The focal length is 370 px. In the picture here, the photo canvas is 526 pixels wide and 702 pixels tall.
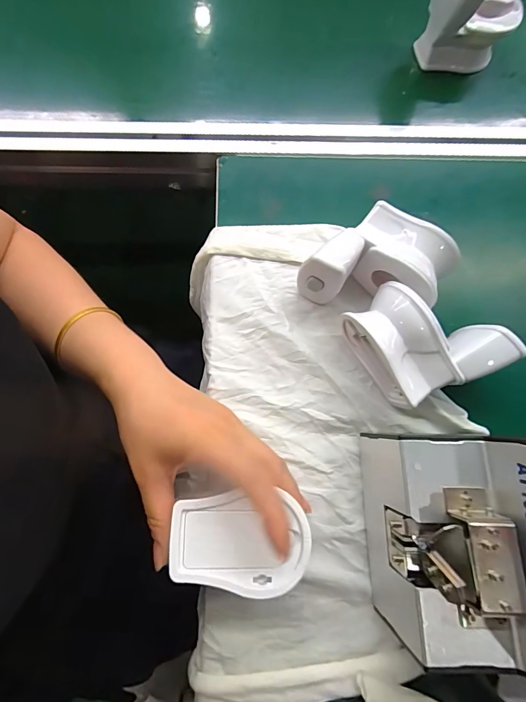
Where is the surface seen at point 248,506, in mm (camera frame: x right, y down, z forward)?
(-11, 101, 257)

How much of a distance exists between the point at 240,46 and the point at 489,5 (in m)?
0.422

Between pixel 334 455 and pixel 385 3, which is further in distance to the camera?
pixel 385 3

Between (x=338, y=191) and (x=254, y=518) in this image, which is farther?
(x=338, y=191)

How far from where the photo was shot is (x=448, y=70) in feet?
1.405

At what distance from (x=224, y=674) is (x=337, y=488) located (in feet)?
0.502

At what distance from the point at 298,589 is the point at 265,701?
0.070 m

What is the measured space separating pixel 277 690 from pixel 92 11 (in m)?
1.053

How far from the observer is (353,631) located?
31.0 centimetres

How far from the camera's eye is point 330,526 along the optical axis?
0.321 meters

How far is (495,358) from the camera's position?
0.979 feet

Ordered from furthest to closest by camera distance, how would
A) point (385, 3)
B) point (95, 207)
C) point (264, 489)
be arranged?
point (95, 207)
point (385, 3)
point (264, 489)

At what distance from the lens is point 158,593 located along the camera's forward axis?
0.362 metres

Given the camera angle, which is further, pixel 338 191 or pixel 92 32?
pixel 92 32

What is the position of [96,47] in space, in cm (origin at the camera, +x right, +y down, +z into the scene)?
(-36.3, -66.2, 71.5)

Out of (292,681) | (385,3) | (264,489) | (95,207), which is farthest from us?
(95,207)

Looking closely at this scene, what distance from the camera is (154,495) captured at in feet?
0.828

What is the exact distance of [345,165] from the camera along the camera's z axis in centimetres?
40.1

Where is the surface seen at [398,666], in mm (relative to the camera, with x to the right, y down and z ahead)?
(94, 222, 299)

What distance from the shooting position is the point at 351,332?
332mm

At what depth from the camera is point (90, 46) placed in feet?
2.354

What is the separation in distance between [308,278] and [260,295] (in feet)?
0.169

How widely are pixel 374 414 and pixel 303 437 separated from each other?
65 millimetres
